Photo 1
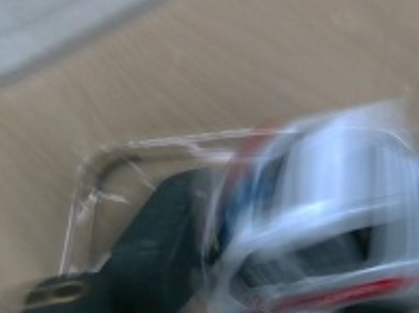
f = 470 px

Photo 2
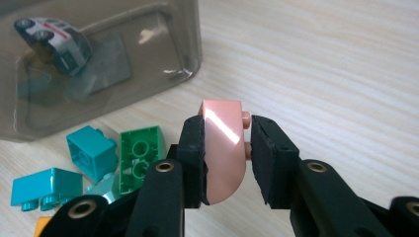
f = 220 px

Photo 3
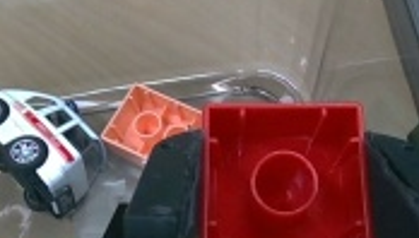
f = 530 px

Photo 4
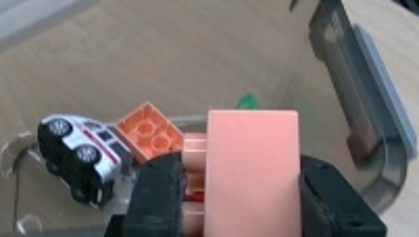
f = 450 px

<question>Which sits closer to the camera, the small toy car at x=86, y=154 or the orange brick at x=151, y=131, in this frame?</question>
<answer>small toy car</answer>
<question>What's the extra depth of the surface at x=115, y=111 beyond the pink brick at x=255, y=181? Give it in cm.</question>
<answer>25.7</answer>
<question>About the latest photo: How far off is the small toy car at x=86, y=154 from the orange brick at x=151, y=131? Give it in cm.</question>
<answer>6.0</answer>
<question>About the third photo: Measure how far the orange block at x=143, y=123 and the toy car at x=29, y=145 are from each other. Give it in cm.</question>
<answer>5.1</answer>
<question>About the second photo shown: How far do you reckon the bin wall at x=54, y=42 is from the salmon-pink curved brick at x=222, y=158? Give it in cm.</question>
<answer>19.4</answer>
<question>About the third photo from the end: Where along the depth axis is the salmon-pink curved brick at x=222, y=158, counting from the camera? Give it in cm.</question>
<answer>9.5</answer>
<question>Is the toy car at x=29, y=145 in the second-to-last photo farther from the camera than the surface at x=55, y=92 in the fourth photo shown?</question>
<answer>No</answer>
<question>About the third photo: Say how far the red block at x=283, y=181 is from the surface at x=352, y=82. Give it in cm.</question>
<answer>10.2</answer>
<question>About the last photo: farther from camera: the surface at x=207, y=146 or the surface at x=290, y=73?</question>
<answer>surface at x=290, y=73</answer>
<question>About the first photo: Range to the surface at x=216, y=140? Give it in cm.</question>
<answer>28.1</answer>
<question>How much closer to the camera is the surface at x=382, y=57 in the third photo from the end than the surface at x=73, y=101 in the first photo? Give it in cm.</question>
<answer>12.3</answer>
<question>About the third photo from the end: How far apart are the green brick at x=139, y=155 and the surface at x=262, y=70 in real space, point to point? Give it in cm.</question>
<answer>13.5</answer>
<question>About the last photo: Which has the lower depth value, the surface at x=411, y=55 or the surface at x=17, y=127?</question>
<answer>surface at x=17, y=127</answer>
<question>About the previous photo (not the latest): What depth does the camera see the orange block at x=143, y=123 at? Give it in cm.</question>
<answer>24.8</answer>
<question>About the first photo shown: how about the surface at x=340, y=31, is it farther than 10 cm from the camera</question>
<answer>Yes</answer>
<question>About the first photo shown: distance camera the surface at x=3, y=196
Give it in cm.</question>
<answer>29.8</answer>
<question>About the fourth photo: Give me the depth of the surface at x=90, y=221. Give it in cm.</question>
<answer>29.9</answer>
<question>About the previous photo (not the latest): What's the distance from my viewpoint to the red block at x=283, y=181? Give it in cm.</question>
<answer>10.5</answer>
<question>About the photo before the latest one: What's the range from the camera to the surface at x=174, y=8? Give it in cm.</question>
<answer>30.5</answer>
